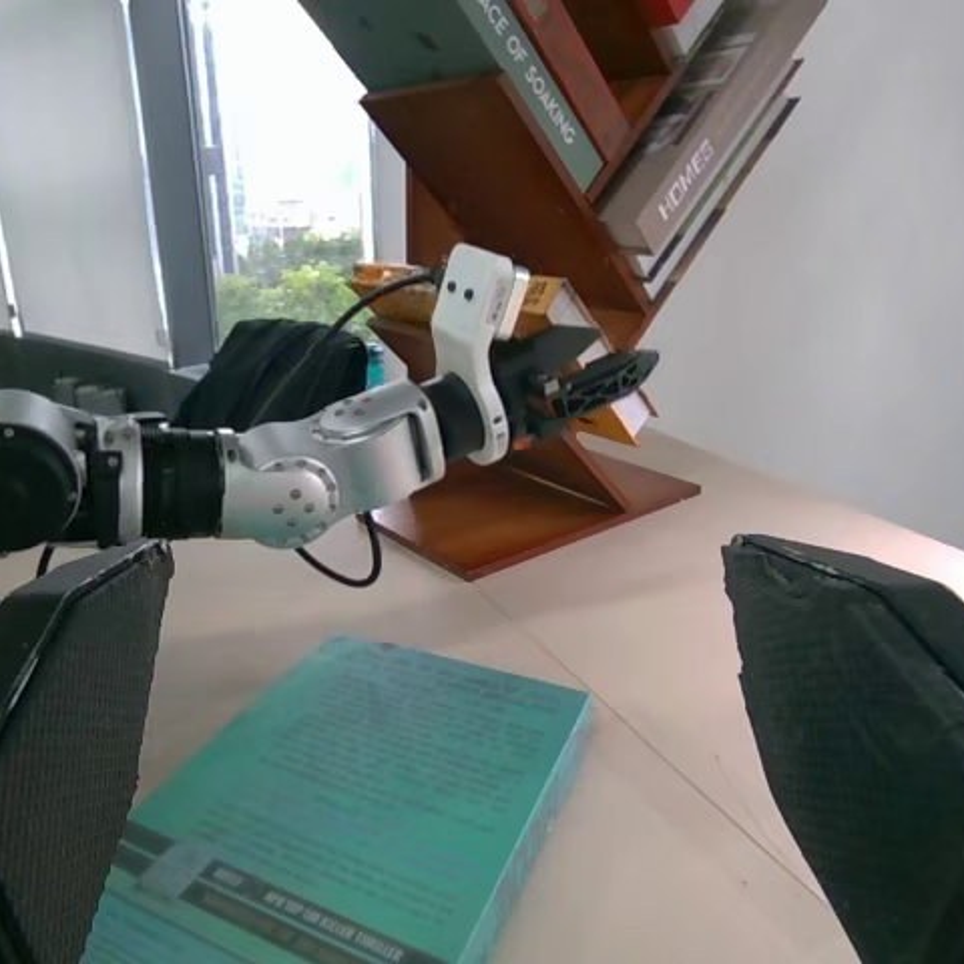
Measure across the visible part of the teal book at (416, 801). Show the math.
Actual span ~ 19.3 cm
Edges: (147, 801), (563, 801)
Span in pixels = 563 - 147 = 416 px
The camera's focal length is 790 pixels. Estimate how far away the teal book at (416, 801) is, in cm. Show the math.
Depth = focal length * actual span / span in pixels = 790 * 19.3 / 416 = 36.7 cm
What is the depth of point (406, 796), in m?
0.353
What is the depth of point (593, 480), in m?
0.669
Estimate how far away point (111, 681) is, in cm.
8.1
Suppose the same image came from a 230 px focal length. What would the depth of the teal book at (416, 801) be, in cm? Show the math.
Depth = focal length * actual span / span in pixels = 230 * 19.3 / 416 = 10.7 cm
